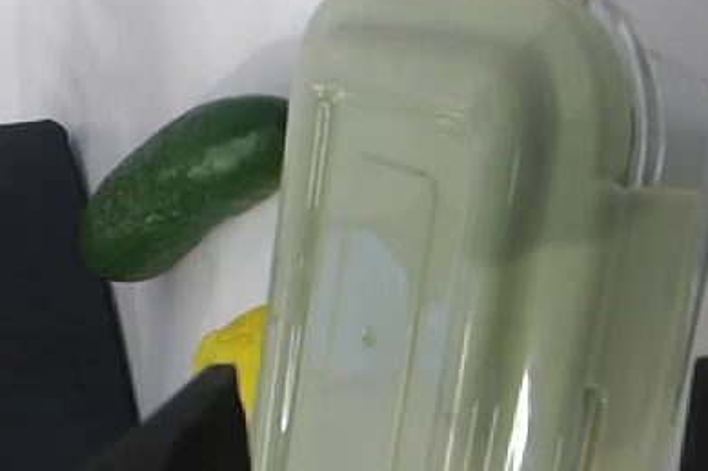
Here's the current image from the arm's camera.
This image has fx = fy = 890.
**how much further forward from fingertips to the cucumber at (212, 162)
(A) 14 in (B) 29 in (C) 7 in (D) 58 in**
(C)

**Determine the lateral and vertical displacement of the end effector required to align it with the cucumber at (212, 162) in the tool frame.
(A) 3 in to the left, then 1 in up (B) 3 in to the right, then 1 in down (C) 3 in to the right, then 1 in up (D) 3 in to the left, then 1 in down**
(D)

